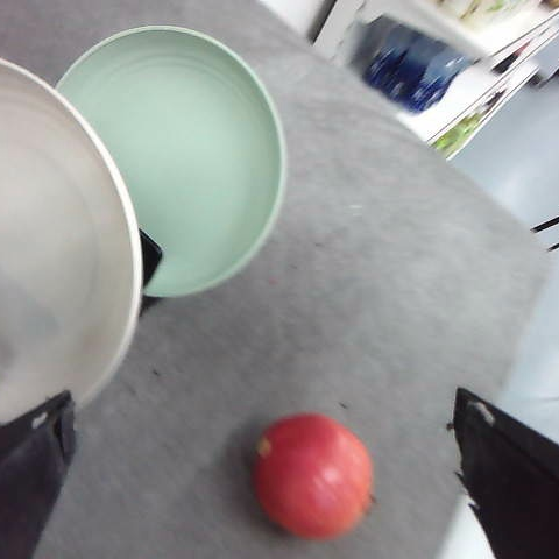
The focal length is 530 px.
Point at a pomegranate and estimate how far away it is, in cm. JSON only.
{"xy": [313, 475], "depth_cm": 34.7}
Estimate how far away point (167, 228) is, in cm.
44.1
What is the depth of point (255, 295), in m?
0.512
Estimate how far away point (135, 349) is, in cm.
42.3
